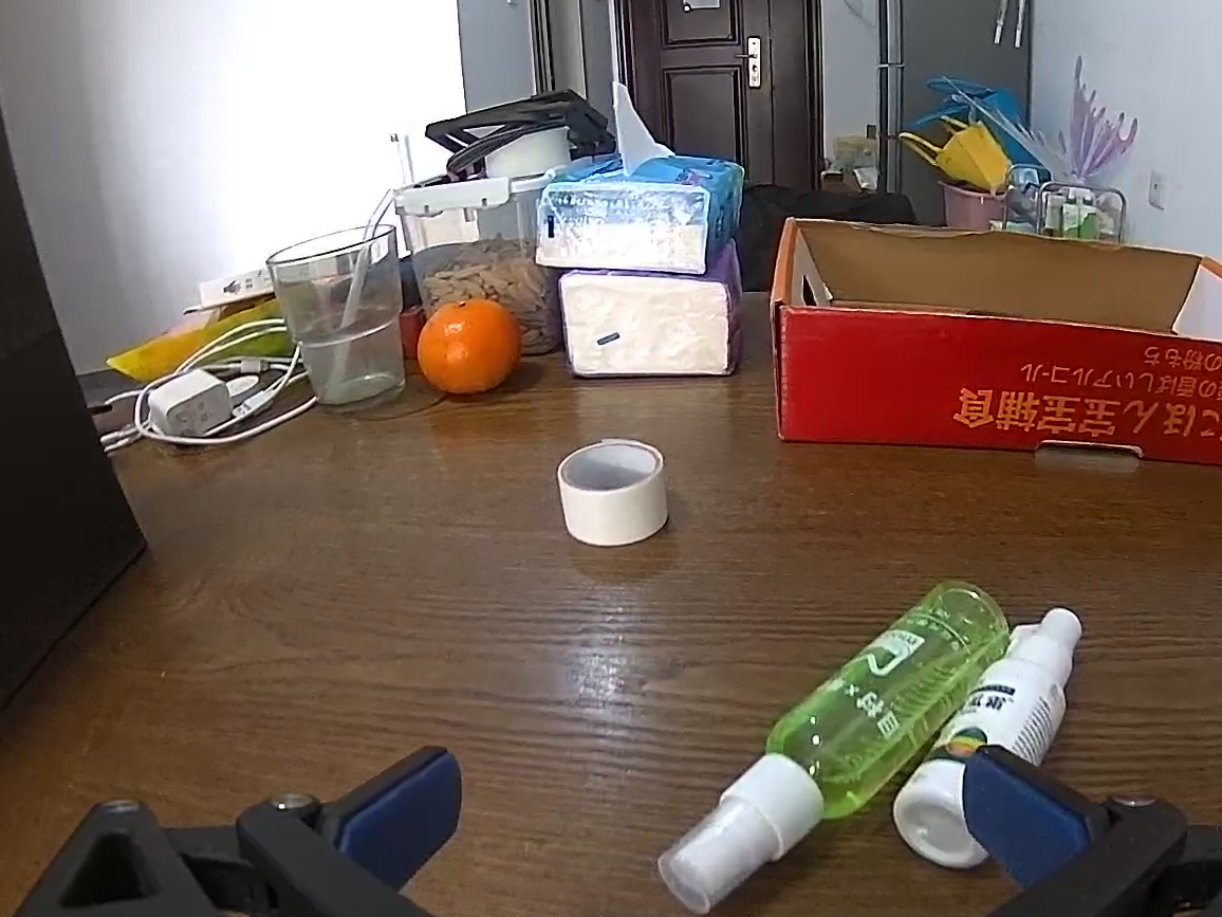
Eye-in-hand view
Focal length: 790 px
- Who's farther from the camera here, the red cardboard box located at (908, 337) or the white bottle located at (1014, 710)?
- The red cardboard box
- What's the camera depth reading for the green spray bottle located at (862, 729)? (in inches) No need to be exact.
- About 8 inches
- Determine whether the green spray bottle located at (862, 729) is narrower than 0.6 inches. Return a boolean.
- False
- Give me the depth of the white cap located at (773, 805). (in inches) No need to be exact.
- About 7 inches
